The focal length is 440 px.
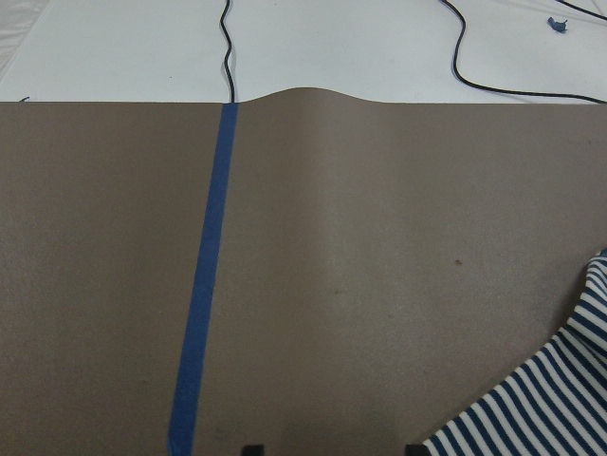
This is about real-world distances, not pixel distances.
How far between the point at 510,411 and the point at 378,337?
5.8 centimetres

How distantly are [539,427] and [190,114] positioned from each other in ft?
0.802

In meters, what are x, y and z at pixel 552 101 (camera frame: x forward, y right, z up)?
(0.447, 0.253, 0.131)

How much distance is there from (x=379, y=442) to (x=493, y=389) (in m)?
0.051

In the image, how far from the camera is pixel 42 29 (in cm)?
51.8

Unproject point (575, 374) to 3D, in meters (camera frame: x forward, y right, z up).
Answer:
(0.182, 0.112, -0.060)

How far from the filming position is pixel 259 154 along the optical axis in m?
0.255

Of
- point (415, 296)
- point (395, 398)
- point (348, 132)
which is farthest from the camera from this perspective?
point (348, 132)

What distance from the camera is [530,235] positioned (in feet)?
0.735

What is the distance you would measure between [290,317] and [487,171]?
141 mm

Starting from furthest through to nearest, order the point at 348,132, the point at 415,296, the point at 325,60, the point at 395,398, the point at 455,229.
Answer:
the point at 325,60 > the point at 348,132 > the point at 455,229 > the point at 415,296 > the point at 395,398

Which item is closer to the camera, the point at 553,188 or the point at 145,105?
the point at 553,188

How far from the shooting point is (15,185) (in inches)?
9.63

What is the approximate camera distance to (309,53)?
1.616ft

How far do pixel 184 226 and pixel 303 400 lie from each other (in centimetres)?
10.6

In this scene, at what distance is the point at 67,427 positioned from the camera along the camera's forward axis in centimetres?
17.2

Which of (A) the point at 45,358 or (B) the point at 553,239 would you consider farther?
(B) the point at 553,239

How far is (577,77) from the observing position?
18.46 inches

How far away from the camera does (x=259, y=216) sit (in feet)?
0.754

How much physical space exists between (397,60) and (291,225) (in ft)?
1.105

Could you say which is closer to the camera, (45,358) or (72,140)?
(45,358)

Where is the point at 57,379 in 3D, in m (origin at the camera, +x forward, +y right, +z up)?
(0.183, -0.103, -0.062)

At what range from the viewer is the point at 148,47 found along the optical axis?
1.632 ft
